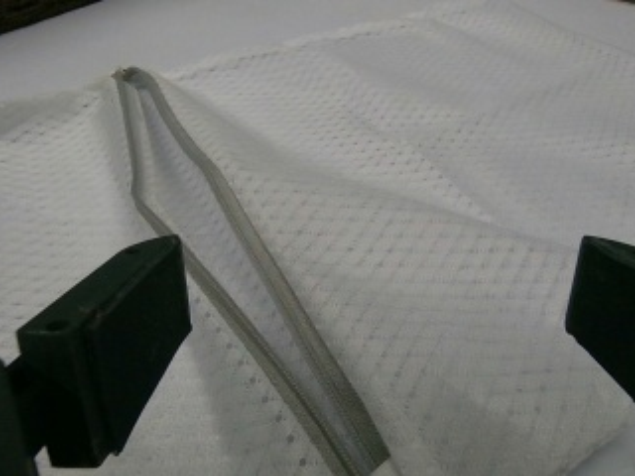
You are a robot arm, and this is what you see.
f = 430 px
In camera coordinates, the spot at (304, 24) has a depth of 330 mm.
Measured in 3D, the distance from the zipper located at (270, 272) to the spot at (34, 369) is 100 mm.
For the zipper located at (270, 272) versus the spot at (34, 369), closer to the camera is the spot at (34, 369).
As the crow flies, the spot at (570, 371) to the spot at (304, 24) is 300 mm.
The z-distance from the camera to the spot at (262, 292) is 159 mm.
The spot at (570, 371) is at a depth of 131 mm.
